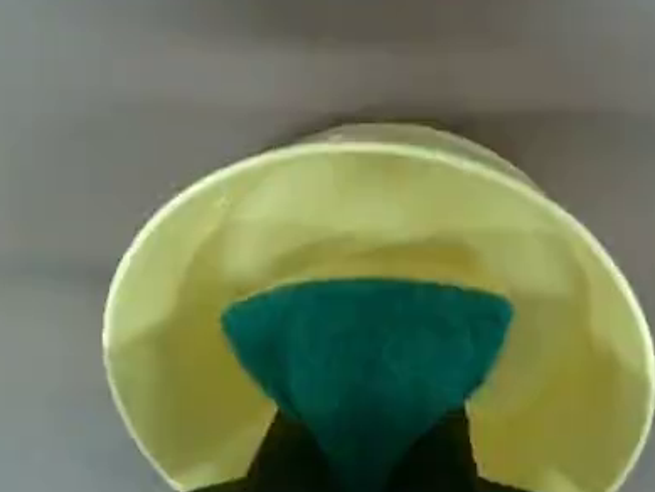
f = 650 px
the green-topped rectangular sponge at (367,364) to point (293,24) straight line	8 cm
viewer distance to the small round yellow dish at (578,322)	16 cm
the green-topped rectangular sponge at (367,364) z distance from camera	13 cm
point (650,177) camera distance	15 cm
which nearer point (128,211) vs point (293,24)	Point (293,24)
depth reading for point (399,248)	17 cm
depth of point (521,258)	16 cm
sensor-to-point (149,213) distance	18 cm
